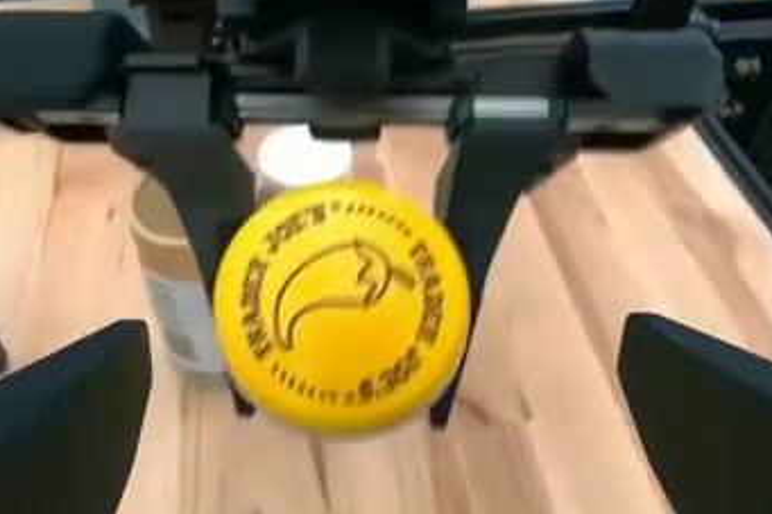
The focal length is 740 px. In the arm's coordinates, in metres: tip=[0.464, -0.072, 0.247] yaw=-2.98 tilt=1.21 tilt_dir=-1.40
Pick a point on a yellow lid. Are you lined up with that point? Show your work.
Yellow lid: pixel (345, 309)
Spot straight below the gripper: below the picture
Error right in the picture ≈ -0.008 m
Error up in the picture ≈ 0.022 m
Picture right, in the arm's axes = (cos(yaw), sin(yaw)) = (cos(-2.98), sin(-2.98)) = (-0.987, -0.161)
Picture up, in the arm's axes = (-sin(yaw), cos(yaw)) = (0.161, -0.987)
Move = error right × picture right + error up × picture up = -0.008 × (-0.987, -0.161) + 0.022 × (0.161, -0.987) = (0.011, -0.020) m
Goal = tip + move = (0.464, -0.072) + (0.011, -0.020) = (0.475, -0.092) m
Distance to move = √(0.011² + (-0.020)²) = 0.023 m
Lined up (within 0.02 m)? 0.023 ≥ 0.02, so no
